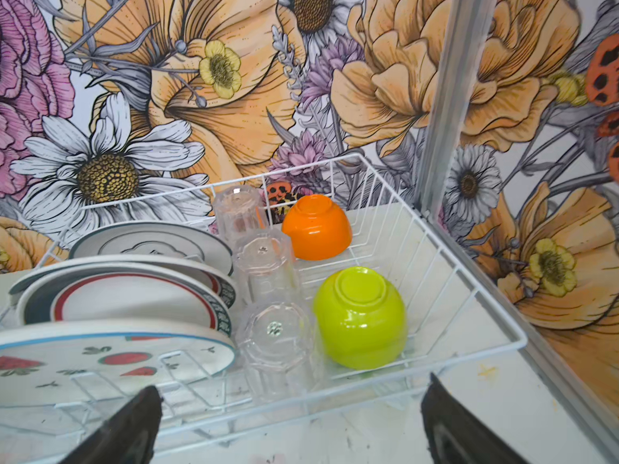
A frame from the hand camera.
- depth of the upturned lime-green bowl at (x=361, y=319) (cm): 26.6
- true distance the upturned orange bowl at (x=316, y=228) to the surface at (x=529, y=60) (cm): 31.0
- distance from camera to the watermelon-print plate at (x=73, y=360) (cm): 19.9
